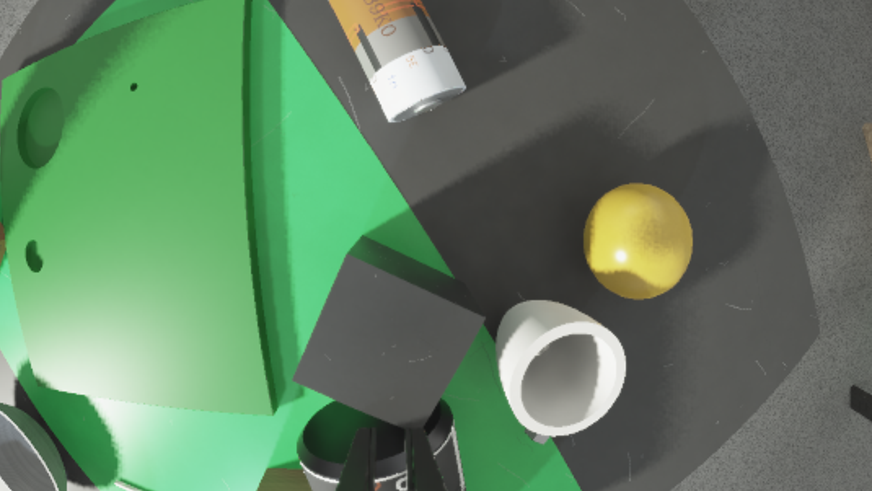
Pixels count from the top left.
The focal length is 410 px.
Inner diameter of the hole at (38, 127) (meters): 0.047 metres
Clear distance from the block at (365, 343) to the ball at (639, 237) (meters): 0.051 metres
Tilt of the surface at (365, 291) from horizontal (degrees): 0 deg
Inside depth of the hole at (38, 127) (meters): 0.007 metres
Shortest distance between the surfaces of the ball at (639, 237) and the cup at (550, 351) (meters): 0.016 metres
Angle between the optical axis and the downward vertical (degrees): 9 deg
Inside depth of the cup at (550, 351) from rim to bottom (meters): 0.050 metres
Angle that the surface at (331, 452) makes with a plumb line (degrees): 0 deg
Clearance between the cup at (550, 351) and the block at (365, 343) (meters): 0.016 metres
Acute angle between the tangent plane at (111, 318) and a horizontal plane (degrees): 0 deg
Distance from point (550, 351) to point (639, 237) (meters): 0.071 metres
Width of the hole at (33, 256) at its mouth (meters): 0.020 metres
